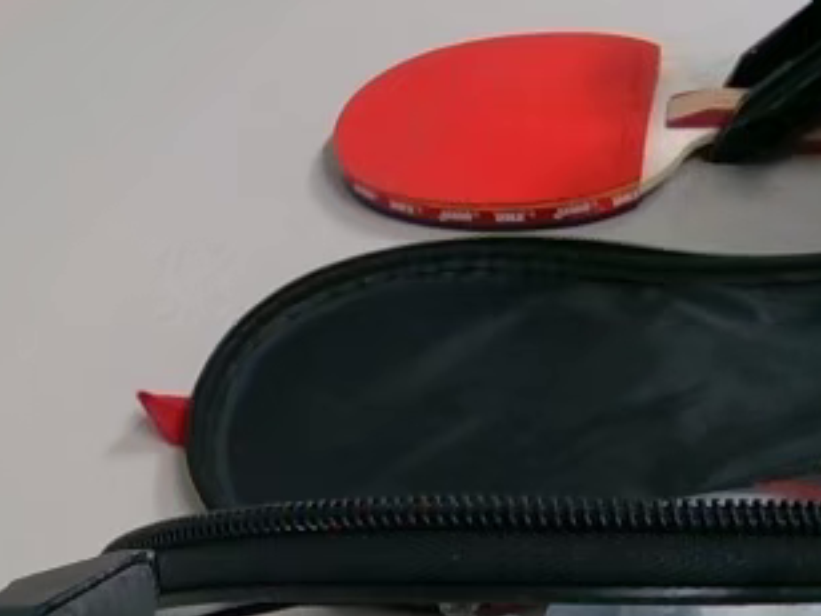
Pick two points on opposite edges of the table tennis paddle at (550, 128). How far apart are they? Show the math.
Actual size ≈ 16.4 cm
Opposite edges: (334, 145), (728, 115)
Size in the image = √((728 − 334)² + (145 − 115)²) = 395 px
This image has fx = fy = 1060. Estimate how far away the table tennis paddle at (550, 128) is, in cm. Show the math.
Distance = focal length × actual size / size in the image = 1060 × 16.4 / 395 = 44.0 cm
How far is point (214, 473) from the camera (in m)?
0.32
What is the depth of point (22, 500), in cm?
32.5
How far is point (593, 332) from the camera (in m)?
0.35
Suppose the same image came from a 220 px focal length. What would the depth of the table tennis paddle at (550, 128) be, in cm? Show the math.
Distance = focal length × actual size / size in the image = 220 × 16.4 / 395 = 9.1 cm
